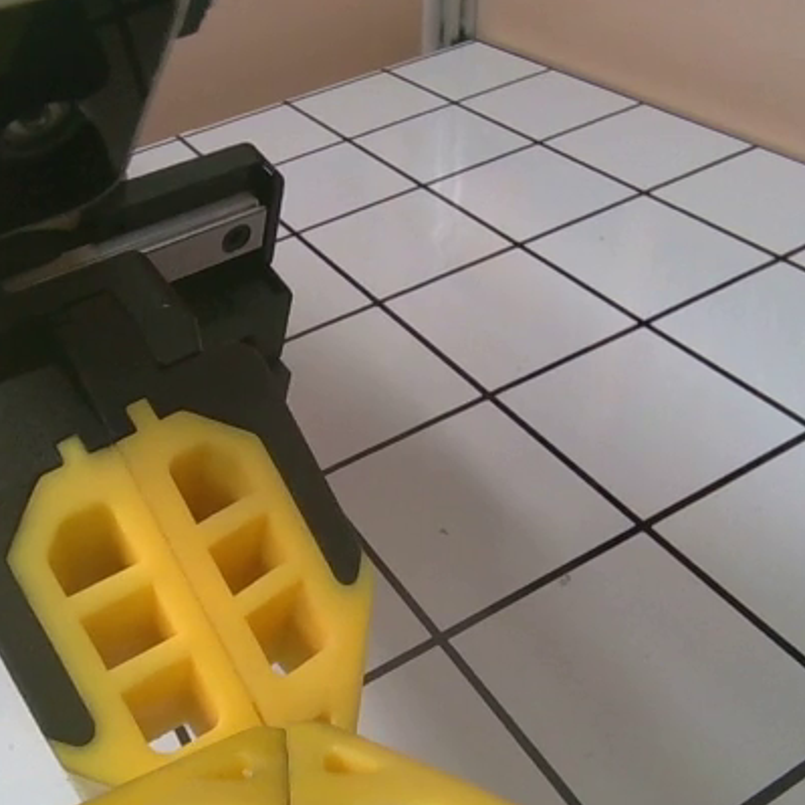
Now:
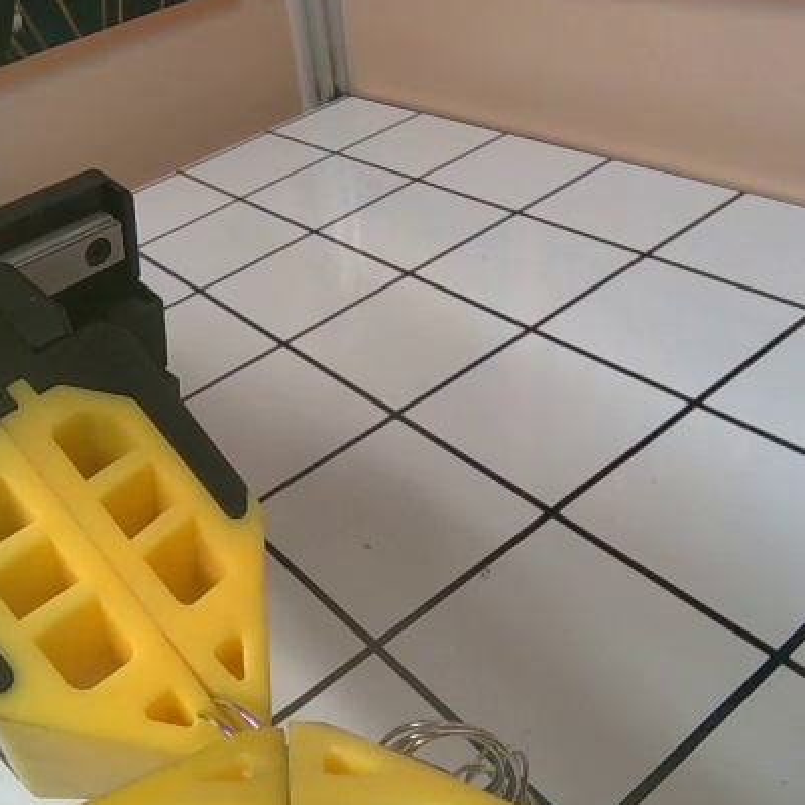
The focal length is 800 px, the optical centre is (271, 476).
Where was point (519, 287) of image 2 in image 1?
[636, 276]
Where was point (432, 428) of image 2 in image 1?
[526, 416]
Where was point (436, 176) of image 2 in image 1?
[560, 142]
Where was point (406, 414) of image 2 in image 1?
[499, 397]
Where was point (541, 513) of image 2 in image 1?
[632, 525]
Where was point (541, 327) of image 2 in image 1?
[656, 323]
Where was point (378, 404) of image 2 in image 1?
[471, 382]
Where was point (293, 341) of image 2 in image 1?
[388, 302]
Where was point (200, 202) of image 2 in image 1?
[306, 138]
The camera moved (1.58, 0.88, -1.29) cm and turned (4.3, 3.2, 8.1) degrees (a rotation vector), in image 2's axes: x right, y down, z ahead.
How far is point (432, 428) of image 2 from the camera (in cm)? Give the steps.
Match in image 1: (526, 416)
Lens distortion: small
Corrected for the turn = (526, 416) rotated by (-4.3, -3.2, -8.1) degrees = (470, 445)
Disparity in x = 470 - 432 = 38 px
Pixels from centre = 470 - 271 = 199 px
Depth = (focal length × move right - pixels from centre × move ahead) / disparity = (800 × 1.58 - 199 × (-1.29)) / 38 = (1264 - (-256.71)) / 38 = 1520.71 / 38 = 40.0 cm
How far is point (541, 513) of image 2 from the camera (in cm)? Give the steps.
Match in image 1: (632, 525)
Lens distortion: small
Corrected for the turn = (632, 525) rotated by (-4.3, -3.2, -8.1) degrees = (589, 536)
Disparity in x = 589 - 541 = 48 px
Pixels from centre = 589 - 271 = 318 px
Depth = (focal length × move right - pixels from centre × move ahead) / disparity = (800 × 1.58 - 318 × (-1.29)) / 48 = (1264 - (-410.22)) / 48 = 1674.22 / 48 = 34.9 cm
